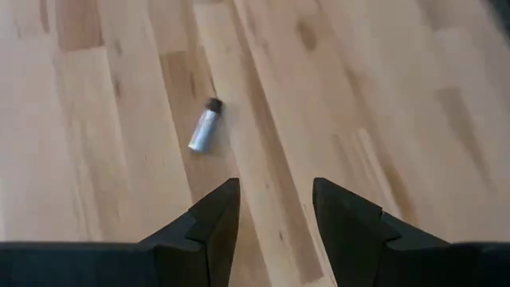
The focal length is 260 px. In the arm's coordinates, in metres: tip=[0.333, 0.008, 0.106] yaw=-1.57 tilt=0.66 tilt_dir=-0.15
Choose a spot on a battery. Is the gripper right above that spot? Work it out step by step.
Battery: pixel (205, 127)
Going straight down, the gripper lands at: (253, 208)
Offset right in the picture ≈ -0.042 m
Offset up in the picture ≈ 0.069 m
Picture right, in the arm's axes = (cos(yaw), sin(yaw)) = (cos(-1.57), sin(-1.57)) = (0.001, -1.000)
Picture up, in the arm's axes = (-sin(yaw), cos(yaw)) = (1.000, 0.001)
Move = offset right · picture right + offset up · picture up = -0.042 · (0.001, -1.000) + 0.069 · (1.000, 0.001) = (0.069, 0.042) m
Goal = tip + move = (0.333, 0.008) + (0.069, 0.042) = (0.402, 0.050) m
Distance to move = √(0.069² + 0.042²) = 0.081 m
Lined up (within 0.02 m)? 0.081 ≥ 0.02, so no
